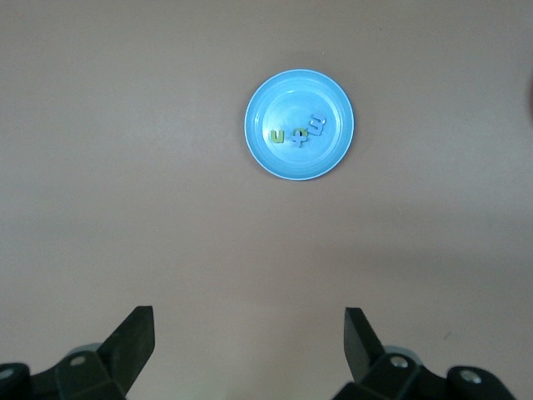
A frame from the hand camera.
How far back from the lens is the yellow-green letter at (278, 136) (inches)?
about 24.2 inches
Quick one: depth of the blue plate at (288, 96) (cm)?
about 60.2 centimetres
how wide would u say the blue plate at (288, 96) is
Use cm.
about 20.1 centimetres
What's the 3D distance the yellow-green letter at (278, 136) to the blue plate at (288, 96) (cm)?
about 7.6 centimetres
